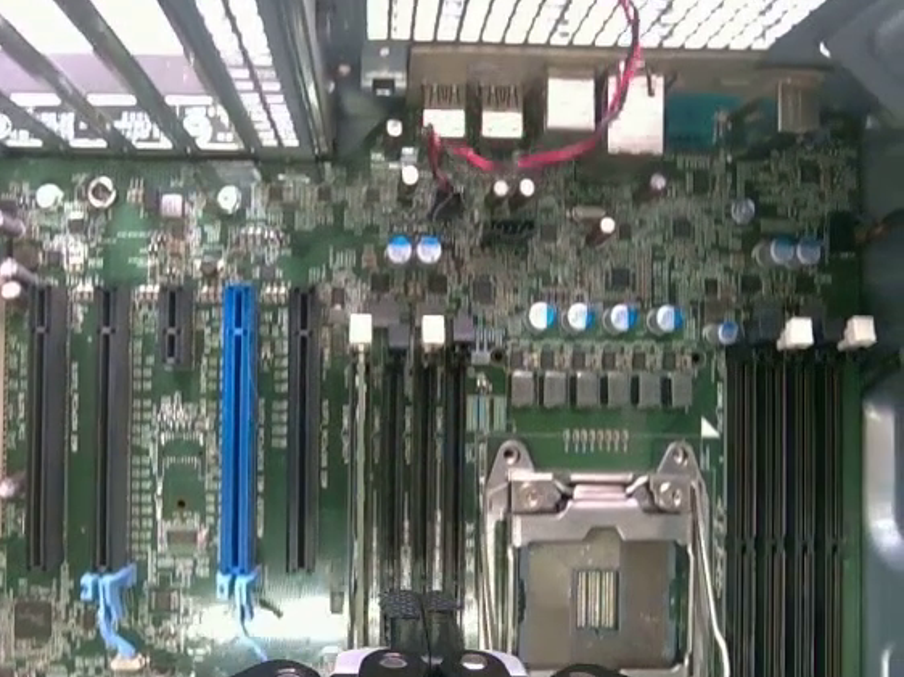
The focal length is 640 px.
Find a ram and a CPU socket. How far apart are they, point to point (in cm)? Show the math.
Ram: at (361, 478), depth ≈ 20.7 cm
CPU socket: at (591, 586), depth ≈ 20.7 cm
Gap across the image ≈ 8.4 cm
Depth gap = 20.7 - 20.7 = 0.0 cm
Distance = √(gap across the image² + depth gap²) = √(8.4² + 0.0²) = 8.4 cm
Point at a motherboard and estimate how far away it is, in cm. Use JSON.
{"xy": [180, 462], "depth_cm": 20.8}
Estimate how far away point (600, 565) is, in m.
0.207
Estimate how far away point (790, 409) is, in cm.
21.0
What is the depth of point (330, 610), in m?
0.207
